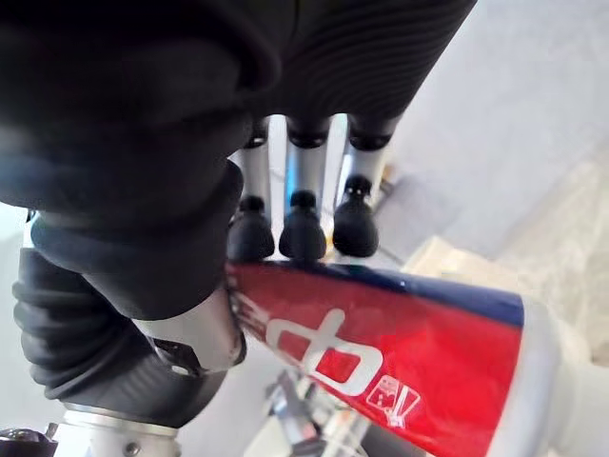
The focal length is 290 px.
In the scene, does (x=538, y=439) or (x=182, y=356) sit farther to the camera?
(x=182, y=356)

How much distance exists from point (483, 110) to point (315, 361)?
20.48 inches

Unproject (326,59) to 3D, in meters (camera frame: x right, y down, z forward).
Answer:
(0.008, -0.042, 0.068)

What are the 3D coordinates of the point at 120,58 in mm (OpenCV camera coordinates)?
(-23, -24, 38)

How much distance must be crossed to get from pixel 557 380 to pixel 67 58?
11.9cm

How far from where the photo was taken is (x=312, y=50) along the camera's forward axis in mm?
65

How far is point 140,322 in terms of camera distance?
0.085 m

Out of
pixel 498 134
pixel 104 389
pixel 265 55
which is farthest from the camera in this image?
pixel 498 134

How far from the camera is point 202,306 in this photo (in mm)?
87

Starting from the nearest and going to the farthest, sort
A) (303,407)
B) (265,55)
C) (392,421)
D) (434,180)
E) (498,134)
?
(265,55) < (392,421) < (498,134) < (434,180) < (303,407)

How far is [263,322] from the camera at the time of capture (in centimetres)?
10.6

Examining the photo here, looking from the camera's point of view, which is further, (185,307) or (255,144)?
(255,144)

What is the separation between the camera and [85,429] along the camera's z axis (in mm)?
161

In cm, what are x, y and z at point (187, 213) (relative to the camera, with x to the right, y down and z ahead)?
(-2.4, -0.5, 6.3)

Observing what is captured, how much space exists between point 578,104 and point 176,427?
581 mm

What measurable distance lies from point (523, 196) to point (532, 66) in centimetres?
19.4

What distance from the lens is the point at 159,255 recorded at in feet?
0.212

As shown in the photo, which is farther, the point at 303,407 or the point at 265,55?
the point at 303,407

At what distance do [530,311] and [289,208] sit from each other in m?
0.101

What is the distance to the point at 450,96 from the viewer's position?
47.1cm

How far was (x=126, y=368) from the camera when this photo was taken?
0.167 m

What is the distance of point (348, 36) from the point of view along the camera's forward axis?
0.062 meters

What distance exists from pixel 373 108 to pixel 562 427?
0.107 meters
